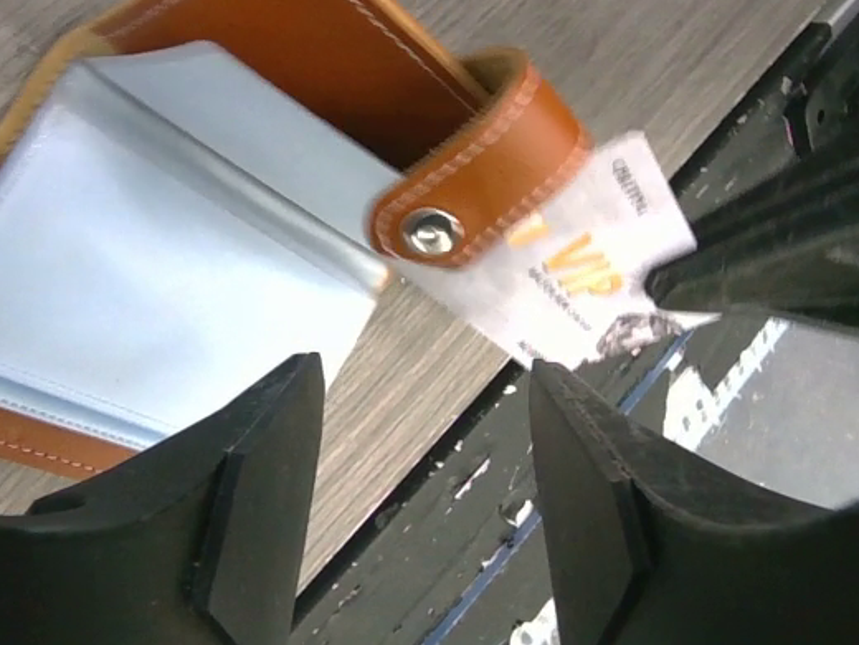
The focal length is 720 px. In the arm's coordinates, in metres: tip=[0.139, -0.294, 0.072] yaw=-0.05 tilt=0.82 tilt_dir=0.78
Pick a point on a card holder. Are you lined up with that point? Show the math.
Card holder: pixel (10, 367)
Spot straight below the gripper: (343, 323)
Error right in the picture ~ -0.069 m
Error up in the picture ~ 0.003 m
Picture right, in the arm's axes = (cos(yaw), sin(yaw)) = (cos(-0.05), sin(-0.05)) = (0.999, -0.050)
Picture up, in the arm's axes = (-sin(yaw), cos(yaw)) = (0.050, 0.999)
Move = error right * picture right + error up * picture up = -0.069 * (0.999, -0.050) + 0.003 * (0.050, 0.999) = (-0.069, 0.006) m
New position = tip + move = (0.139, -0.294) + (-0.069, 0.006) = (0.070, -0.288) m
Length of the move = sqrt((-0.069)**2 + 0.006**2) = 0.069 m
Lined up (within 0.02 m)? 0.069 >= 0.02, so no
